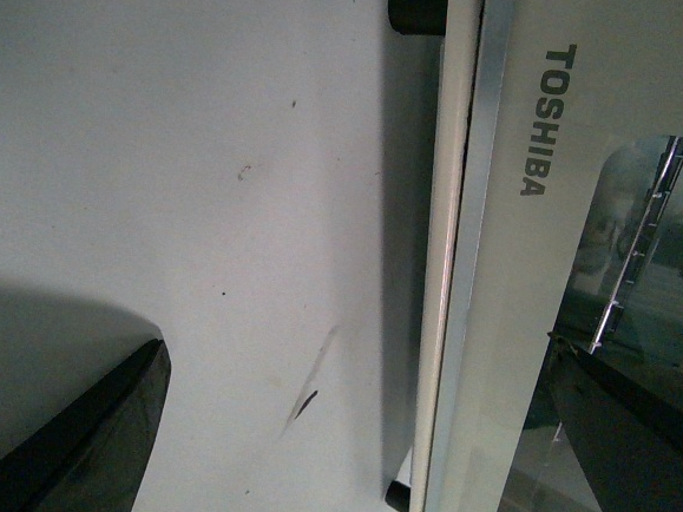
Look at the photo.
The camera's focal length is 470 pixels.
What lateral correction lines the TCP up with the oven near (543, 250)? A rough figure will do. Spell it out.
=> Two inches right
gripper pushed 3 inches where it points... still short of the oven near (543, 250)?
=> Nope
